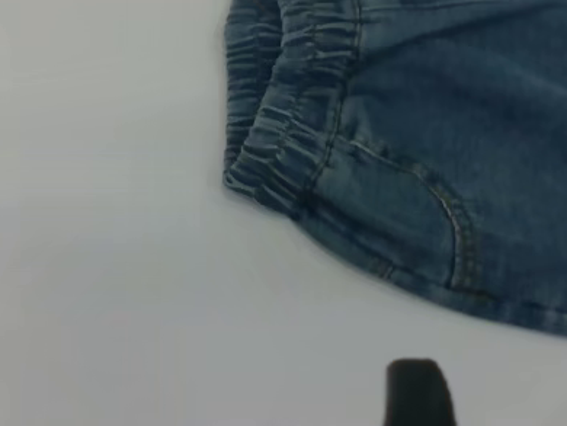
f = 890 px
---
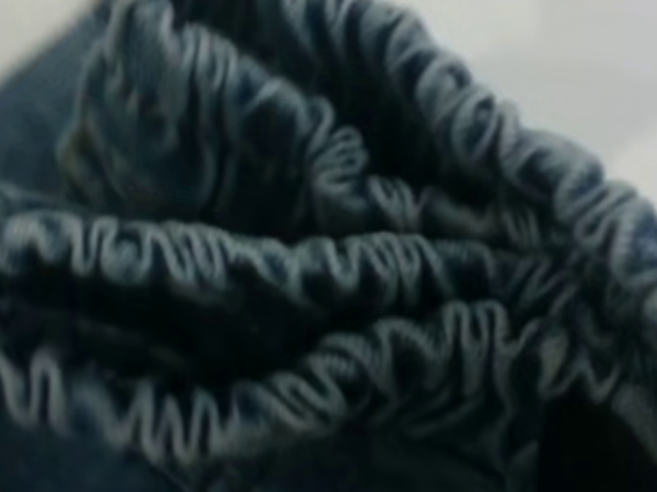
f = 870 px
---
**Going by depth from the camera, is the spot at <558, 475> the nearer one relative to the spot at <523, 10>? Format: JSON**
{"value": true}

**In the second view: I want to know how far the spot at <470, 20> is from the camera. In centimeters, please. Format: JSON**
{"value_cm": 39.1}

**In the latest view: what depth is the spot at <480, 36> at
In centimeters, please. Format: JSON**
{"value_cm": 39.1}

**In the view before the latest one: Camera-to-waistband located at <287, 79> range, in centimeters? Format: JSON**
{"value_cm": 43.3}

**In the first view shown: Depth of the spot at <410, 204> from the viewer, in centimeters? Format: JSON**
{"value_cm": 41.3}

